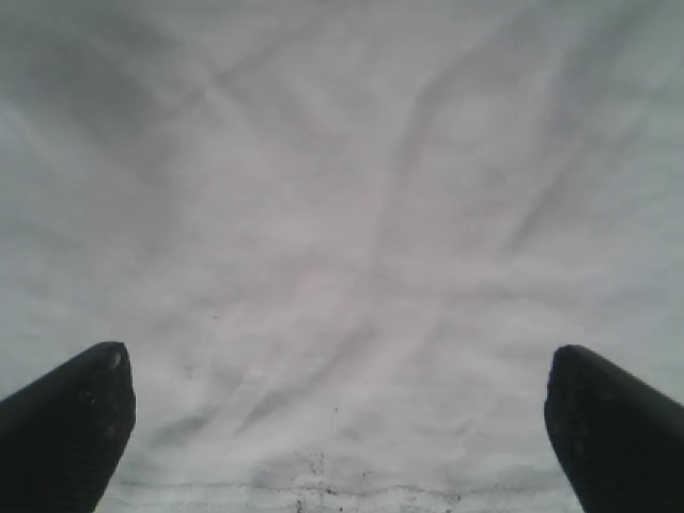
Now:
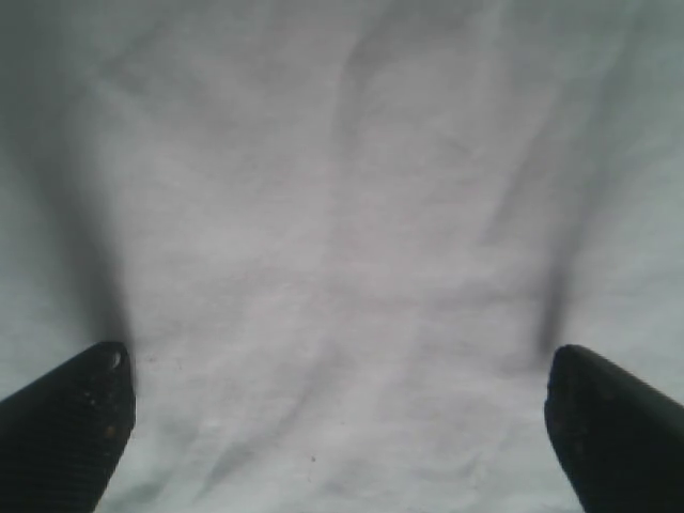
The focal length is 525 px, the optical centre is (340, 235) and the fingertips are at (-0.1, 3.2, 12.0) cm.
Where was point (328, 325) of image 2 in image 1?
[363, 303]
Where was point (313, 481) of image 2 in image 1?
[334, 427]
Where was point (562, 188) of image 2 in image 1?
[577, 213]
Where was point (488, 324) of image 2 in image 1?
[500, 316]
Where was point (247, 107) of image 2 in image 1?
[325, 123]
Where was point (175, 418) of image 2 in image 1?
[227, 366]
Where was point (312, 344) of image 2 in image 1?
[347, 318]
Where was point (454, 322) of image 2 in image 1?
[470, 311]
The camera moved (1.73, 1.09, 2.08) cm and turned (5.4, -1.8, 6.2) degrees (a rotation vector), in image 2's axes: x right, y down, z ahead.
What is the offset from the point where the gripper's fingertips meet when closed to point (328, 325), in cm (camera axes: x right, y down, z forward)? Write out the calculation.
In image 1: (363, 303)
Lens distortion: small
Corrected for the turn = (363, 303) rotated by (-5.4, 1.8, -6.2) degrees = (390, 350)
Parallax in x = 390 - 328 = 62 px
Pixels from centre = 390 - 340 = 50 px
Depth = (focal length * move right - pixels from centre * move ahead) / parallax = (525 * 1.73 - 50 * 2.08) / 62 = (908.25 - 104) / 62 = 804.25 / 62 = 13.0 cm
Right of the camera = (x - centre x) * depth / focal length = (328 - 340) * 13.0 / 525 = -0.3 cm
Down from the camera = (y - centre y) * depth / focal length = (325 - 235) * 13.0 / 525 = 2.2 cm
Offset = (right, down, depth) - fingertips = (-0.3, 2.2, 13.0) - (-0.1, 3.2, 12.0) = (-0.2, -1.0, 1.0) cm
If I closed now, would that point be between the fingertips? maybe
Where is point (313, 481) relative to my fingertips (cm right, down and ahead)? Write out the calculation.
In image 1: (334, 427)
Lens distortion: small
Corrected for the turn = (334, 427) rotated by (-5.4, 1.8, -6.2) degrees = (375, 484)
Parallax in x = 375 - 313 = 62 px
Pixels from centre = 375 - 340 = 35 px
Depth = (focal length * move right - pixels from centre * move ahead) / parallax = (525 * 1.73 - 35 * 2.08) / 62 = (908.25 - 72.8) / 62 = 835.45 / 62 = 13.5 cm
Right of the camera = (x - centre x) * depth / focal length = (313 - 340) * 13.5 / 525 = -0.7 cm
Down from the camera = (y - centre y) * depth / focal length = (481 - 235) * 13.5 / 525 = 6.3 cm
Offset = (right, down, depth) - fingertips = (-0.7, 6.3, 13.5) - (-0.1, 3.2, 12.0) = (-0.6, 3.1, 1.5) cm
If I closed now, would that point be between the fingertips? no
